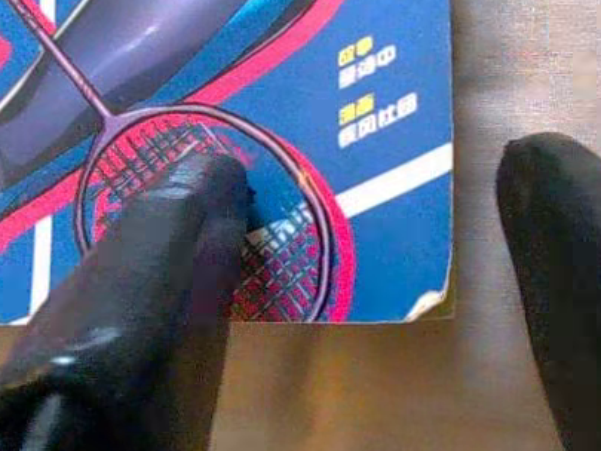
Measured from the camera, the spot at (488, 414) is 11.1 centimetres away.
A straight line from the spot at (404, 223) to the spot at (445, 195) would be 0.8 centimetres long.
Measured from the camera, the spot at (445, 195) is 9.6 centimetres away.
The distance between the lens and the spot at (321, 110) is 10.1 centimetres.
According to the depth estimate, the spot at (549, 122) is 10.5 centimetres from the camera.
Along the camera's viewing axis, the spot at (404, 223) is 9.7 centimetres out.
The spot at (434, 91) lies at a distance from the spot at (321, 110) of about 1.9 centimetres.
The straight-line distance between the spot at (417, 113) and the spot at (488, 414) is 5.8 centimetres.
